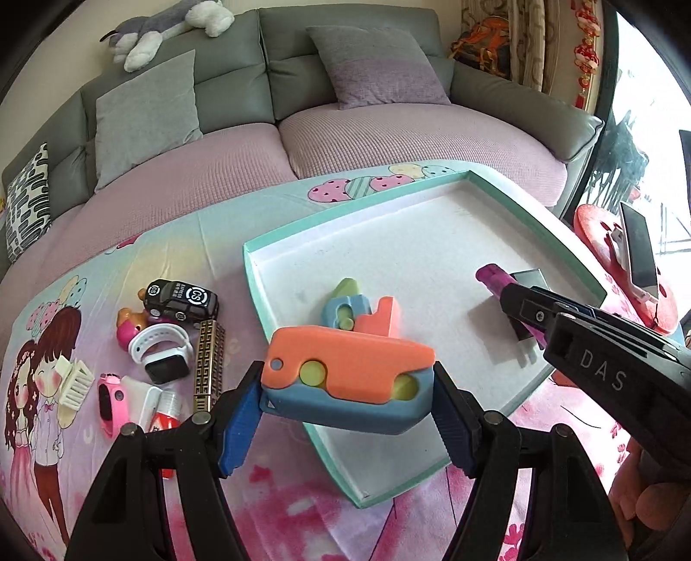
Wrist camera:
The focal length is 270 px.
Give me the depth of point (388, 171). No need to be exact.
36cm
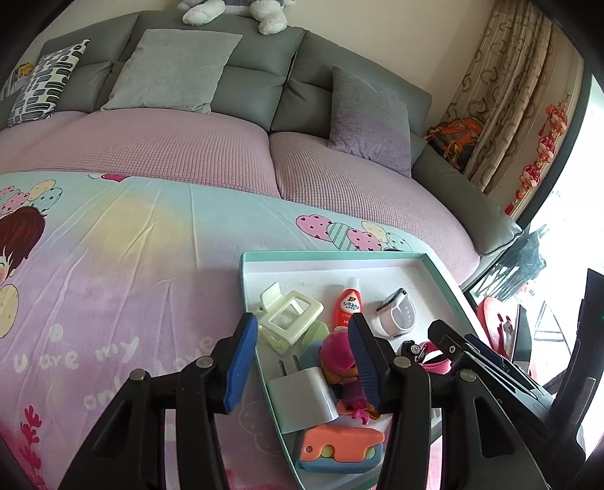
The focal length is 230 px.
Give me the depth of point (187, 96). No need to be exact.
53cm
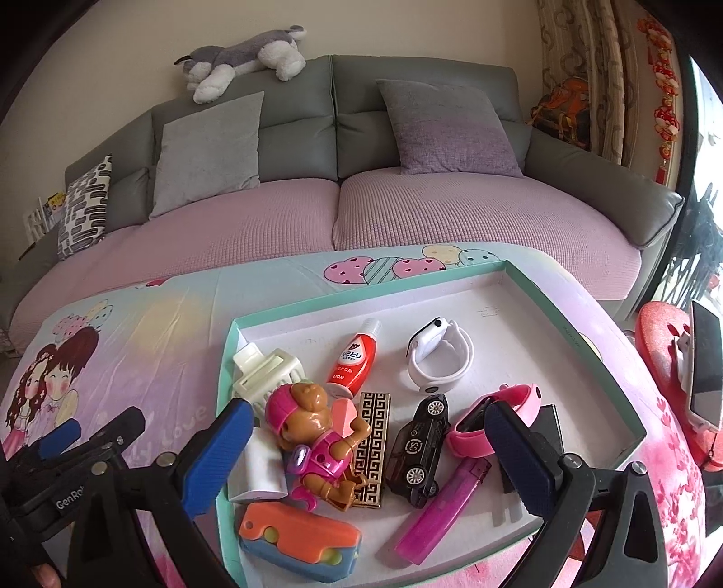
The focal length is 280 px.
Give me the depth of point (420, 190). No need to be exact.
55cm
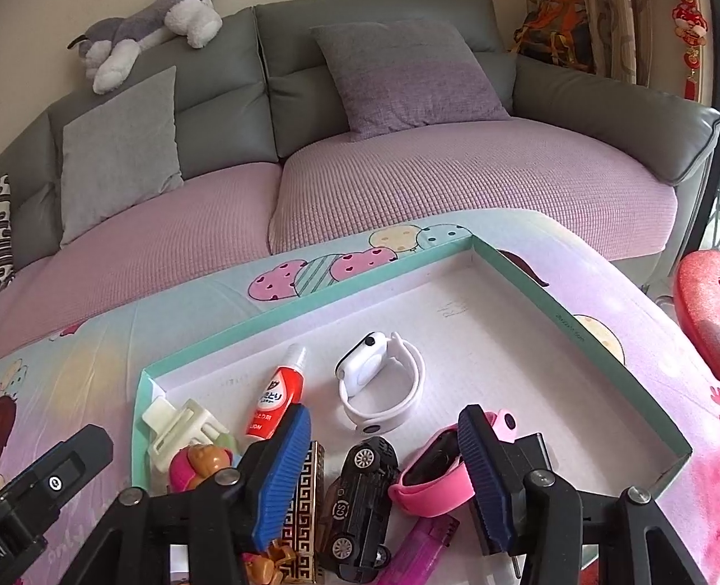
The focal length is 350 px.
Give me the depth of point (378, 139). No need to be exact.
68cm
